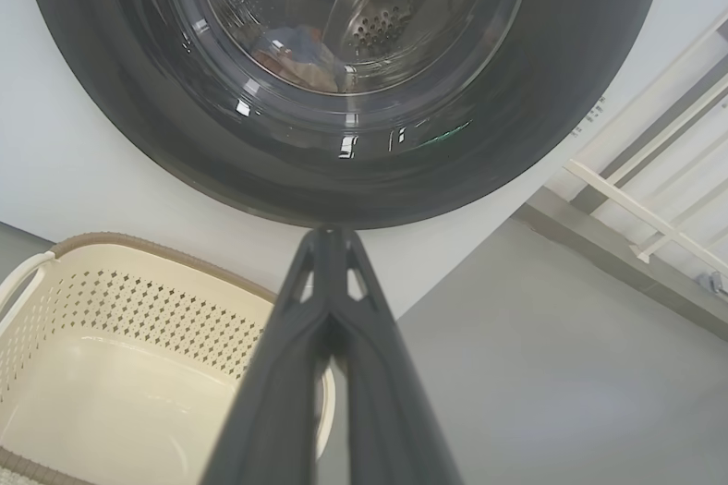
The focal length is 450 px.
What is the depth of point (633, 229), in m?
1.851
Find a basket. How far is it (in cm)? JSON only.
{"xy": [122, 244], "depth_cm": 46.6}
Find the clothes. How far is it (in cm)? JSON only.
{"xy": [297, 58], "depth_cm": 41.7}
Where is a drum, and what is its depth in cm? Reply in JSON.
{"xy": [381, 25], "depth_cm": 39.7}
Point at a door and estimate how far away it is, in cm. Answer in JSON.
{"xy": [122, 68], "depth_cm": 38.1}
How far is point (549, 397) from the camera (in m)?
0.927
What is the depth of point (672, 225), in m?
1.779
